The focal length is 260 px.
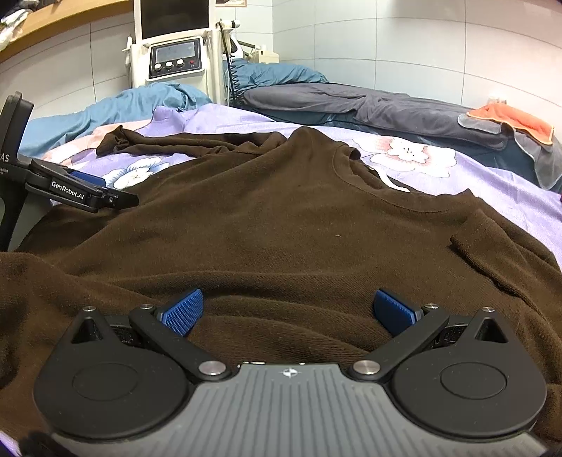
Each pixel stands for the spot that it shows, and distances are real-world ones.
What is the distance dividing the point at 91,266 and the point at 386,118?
2.697 ft

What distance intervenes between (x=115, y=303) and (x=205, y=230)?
0.096 meters

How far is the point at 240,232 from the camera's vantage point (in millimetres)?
201

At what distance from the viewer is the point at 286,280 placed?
157 mm

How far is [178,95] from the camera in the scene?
63.7 cm

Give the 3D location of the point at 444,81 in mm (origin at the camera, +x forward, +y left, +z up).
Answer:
(1050, -833, 789)

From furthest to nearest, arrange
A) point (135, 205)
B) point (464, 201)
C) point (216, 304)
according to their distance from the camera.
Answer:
point (135, 205) > point (464, 201) > point (216, 304)

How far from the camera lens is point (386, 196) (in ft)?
0.740

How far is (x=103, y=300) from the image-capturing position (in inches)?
4.95

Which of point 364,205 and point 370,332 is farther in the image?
point 364,205

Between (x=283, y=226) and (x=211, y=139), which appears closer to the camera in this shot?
(x=283, y=226)

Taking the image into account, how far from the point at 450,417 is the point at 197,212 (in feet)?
0.719

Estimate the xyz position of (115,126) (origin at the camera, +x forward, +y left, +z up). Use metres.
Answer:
(0.482, 0.406, 0.242)

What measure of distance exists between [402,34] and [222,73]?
3.539 ft

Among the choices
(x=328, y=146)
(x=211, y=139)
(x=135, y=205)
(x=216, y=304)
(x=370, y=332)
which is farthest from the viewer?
(x=211, y=139)

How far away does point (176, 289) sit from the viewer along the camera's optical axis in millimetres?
151

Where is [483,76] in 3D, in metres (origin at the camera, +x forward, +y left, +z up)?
(0.854, -0.959, 0.749)

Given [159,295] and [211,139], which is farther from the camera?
[211,139]

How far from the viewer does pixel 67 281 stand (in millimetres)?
120

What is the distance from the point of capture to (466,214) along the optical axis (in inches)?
7.34

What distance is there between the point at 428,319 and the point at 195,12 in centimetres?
130.0

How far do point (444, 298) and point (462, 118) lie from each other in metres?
0.641

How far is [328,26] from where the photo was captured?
4.830 feet
